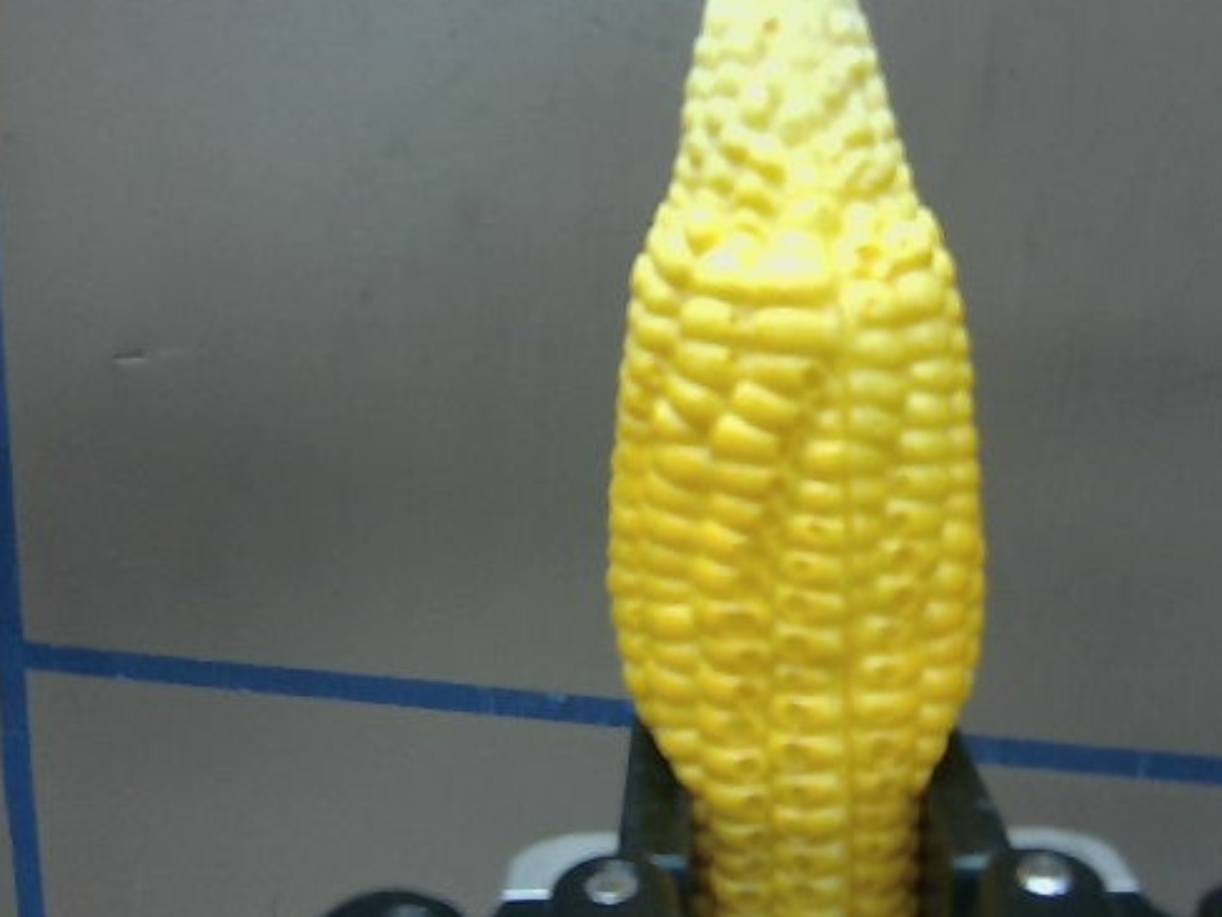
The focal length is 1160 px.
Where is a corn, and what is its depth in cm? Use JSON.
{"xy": [797, 537], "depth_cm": 12.7}
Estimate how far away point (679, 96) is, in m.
0.316
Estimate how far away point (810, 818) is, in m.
0.131
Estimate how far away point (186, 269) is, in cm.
33.8
